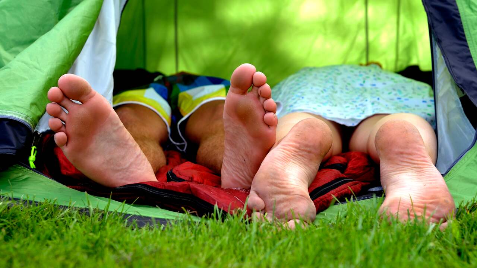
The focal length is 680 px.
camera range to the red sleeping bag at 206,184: 1.52 meters
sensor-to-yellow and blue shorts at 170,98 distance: 2.05 meters
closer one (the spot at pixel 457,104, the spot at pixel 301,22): the spot at pixel 457,104
